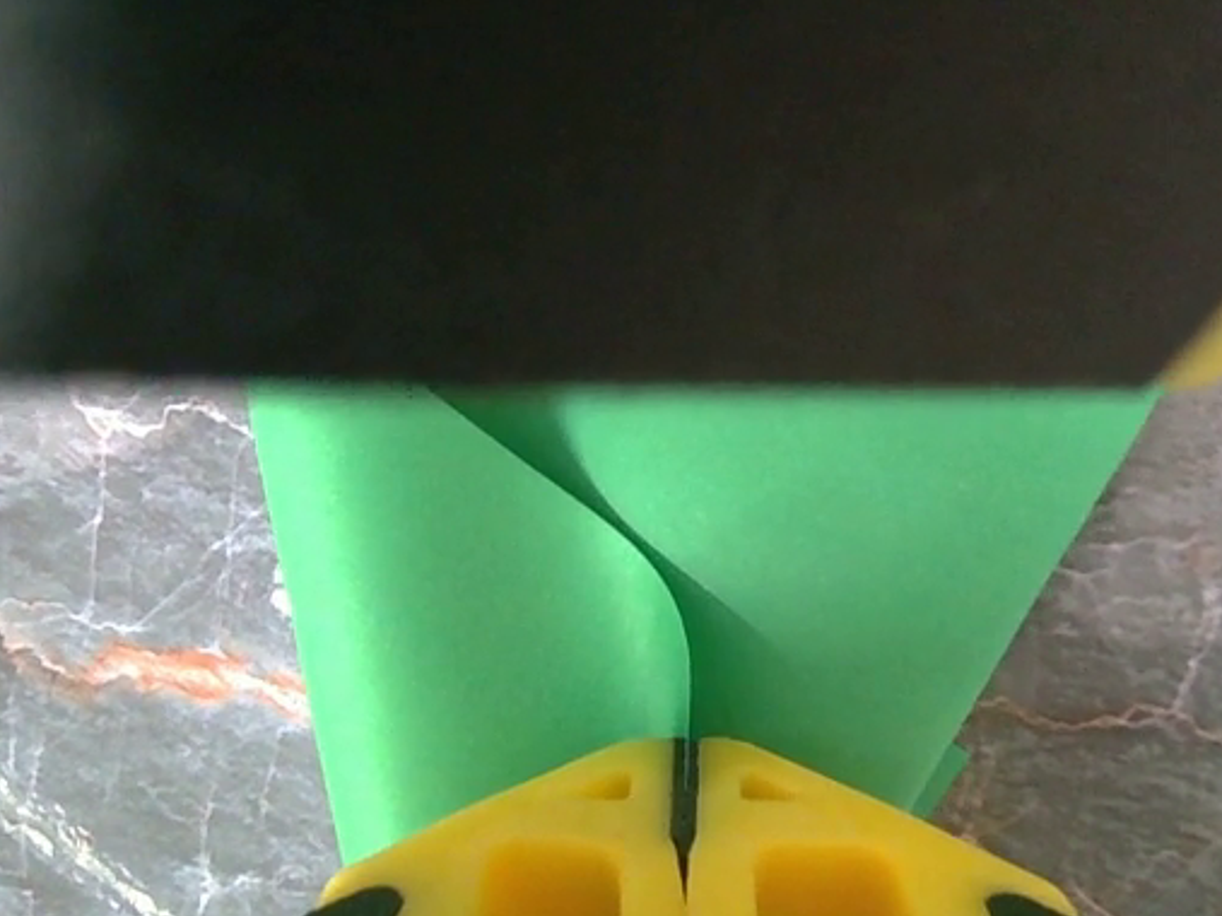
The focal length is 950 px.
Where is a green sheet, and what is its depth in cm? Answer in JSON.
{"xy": [533, 579], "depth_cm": 9.6}
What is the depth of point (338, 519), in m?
0.099
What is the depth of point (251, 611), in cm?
10.9
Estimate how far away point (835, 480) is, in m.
0.089
